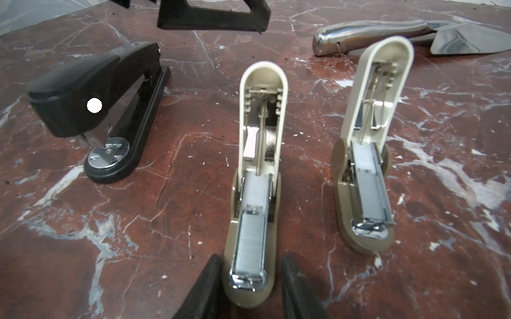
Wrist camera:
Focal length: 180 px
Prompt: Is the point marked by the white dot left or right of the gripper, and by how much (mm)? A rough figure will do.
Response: left: 92

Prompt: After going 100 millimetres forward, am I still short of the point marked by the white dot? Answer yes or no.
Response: No

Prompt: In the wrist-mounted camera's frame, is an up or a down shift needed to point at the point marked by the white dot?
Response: up

